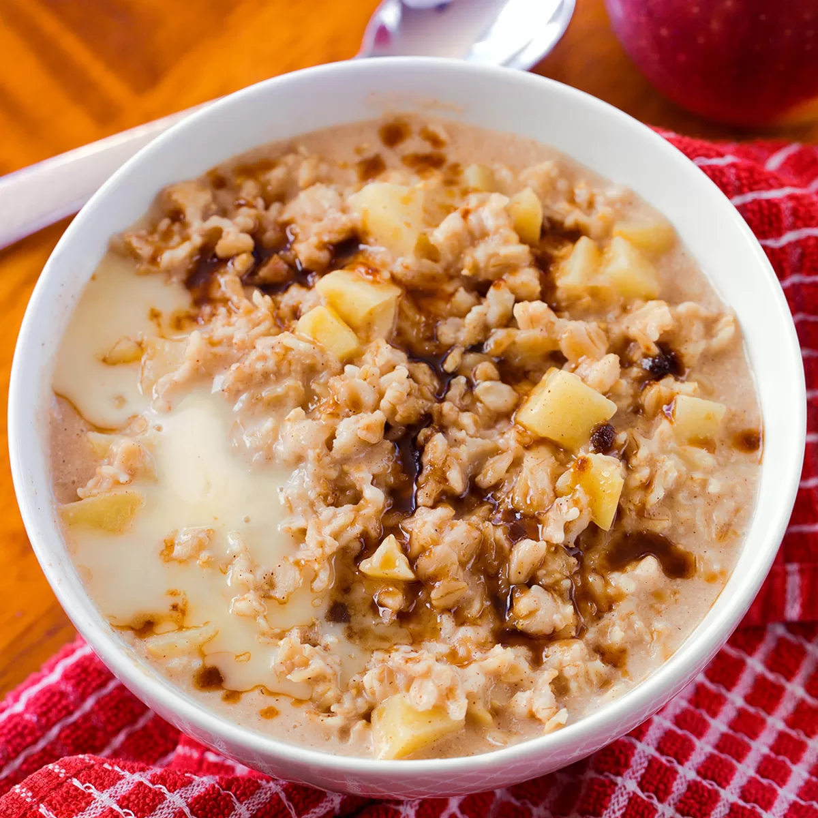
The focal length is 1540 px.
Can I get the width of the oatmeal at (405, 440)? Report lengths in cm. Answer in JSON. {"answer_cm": 12.9}
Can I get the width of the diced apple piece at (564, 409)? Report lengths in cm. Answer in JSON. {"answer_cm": 1.7}
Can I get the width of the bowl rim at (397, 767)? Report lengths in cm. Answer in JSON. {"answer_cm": 13.1}
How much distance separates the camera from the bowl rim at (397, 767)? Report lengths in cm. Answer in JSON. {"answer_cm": 24.9}
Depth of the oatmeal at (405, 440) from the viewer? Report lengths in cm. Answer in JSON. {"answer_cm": 28.9}
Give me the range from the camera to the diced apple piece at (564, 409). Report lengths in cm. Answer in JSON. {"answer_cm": 28.2}
